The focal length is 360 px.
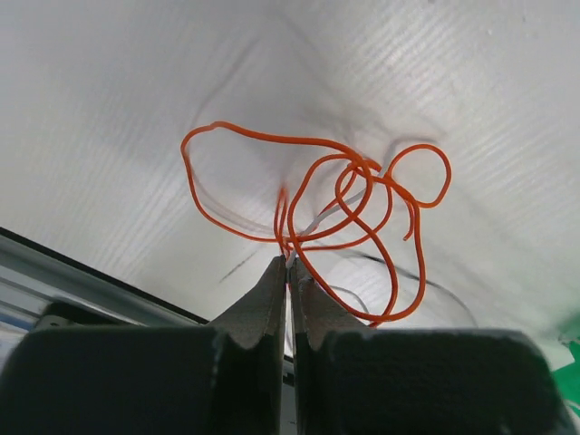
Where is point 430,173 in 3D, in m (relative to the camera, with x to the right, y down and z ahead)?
(0.062, -0.022, 0.157)

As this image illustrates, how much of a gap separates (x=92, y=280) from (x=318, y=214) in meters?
0.153

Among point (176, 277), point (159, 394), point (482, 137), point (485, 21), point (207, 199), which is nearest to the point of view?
point (159, 394)

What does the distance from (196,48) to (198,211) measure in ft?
0.261

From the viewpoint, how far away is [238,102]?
14.0 centimetres

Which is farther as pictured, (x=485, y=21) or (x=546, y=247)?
(x=546, y=247)

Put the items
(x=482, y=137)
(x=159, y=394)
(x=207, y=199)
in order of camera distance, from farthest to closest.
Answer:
(x=207, y=199), (x=482, y=137), (x=159, y=394)

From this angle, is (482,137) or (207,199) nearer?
(482,137)

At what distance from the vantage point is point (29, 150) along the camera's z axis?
16.0 centimetres

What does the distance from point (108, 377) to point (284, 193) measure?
14.2cm

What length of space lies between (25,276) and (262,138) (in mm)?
183

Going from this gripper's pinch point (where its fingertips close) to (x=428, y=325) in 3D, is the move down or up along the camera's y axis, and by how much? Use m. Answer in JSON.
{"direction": "down", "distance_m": 0.053}

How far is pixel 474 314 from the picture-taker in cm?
22.9

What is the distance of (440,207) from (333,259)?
6.3 cm

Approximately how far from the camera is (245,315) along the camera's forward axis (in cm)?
8.6

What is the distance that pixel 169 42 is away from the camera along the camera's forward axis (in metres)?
0.126

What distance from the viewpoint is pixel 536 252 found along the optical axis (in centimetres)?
18.8

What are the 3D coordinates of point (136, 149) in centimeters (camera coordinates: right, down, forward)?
(-6.9, -3.2, 15.7)

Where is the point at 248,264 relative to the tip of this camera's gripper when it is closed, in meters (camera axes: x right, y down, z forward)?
(-0.023, 0.007, 0.057)

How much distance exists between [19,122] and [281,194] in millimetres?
117

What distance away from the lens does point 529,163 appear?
0.495 ft

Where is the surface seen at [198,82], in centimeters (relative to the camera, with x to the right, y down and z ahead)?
(-3.6, -5.3, 13.5)

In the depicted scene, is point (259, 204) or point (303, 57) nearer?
point (303, 57)

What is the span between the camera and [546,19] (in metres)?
0.115

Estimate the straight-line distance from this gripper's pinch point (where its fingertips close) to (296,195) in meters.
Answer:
0.037

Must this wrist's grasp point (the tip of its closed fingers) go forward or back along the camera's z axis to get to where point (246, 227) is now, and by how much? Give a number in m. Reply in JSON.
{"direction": "forward", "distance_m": 0.036}

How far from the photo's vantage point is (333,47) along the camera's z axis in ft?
0.406
